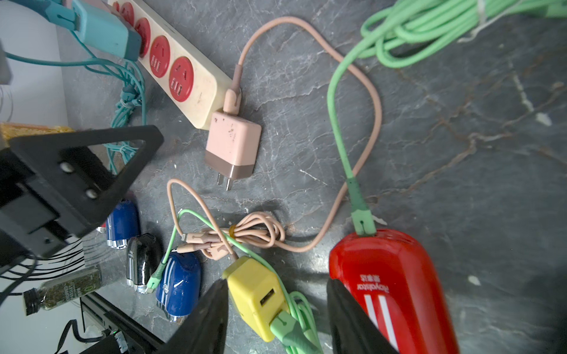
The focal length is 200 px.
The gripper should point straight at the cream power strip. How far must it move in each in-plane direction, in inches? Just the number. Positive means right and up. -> [-3.0, 3.2]
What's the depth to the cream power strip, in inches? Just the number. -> 6.9
